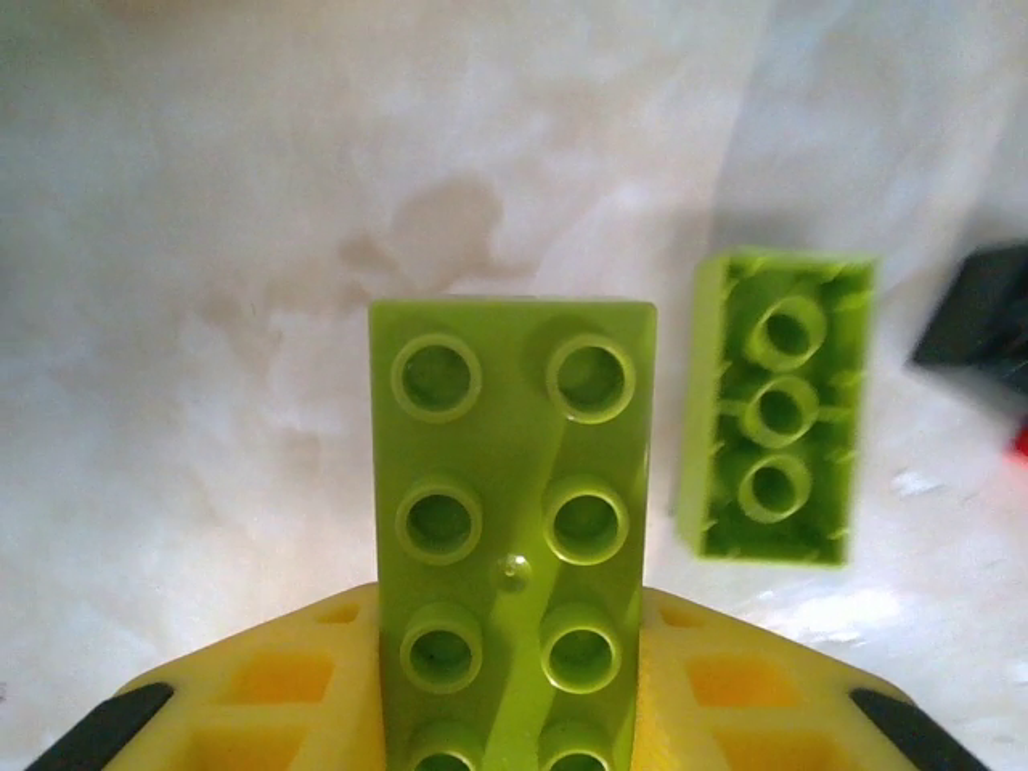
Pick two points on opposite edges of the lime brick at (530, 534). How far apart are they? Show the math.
True span ≈ 3.0 cm
Edge pixels: (378, 534), (643, 534)
Span in the image = 643 - 378 = 265 px
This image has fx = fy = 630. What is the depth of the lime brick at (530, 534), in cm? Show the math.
Depth = focal length · true span / span in the image = 630 · 3.0 / 265 = 7.1 cm
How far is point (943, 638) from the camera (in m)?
0.154
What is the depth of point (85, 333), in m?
0.151
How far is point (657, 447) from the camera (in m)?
0.152
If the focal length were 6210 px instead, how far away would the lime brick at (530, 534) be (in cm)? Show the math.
Depth = focal length · true span / span in the image = 6210 · 3.0 / 265 = 70.3 cm
